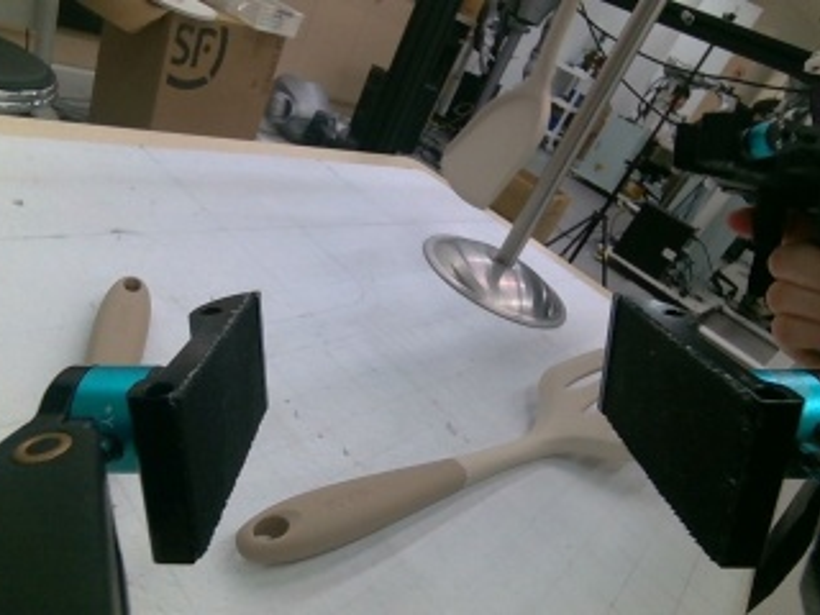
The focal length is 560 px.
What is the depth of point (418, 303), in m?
0.422
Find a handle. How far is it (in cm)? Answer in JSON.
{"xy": [339, 513], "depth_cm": 21.0}
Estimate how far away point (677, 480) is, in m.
0.082
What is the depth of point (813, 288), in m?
0.280
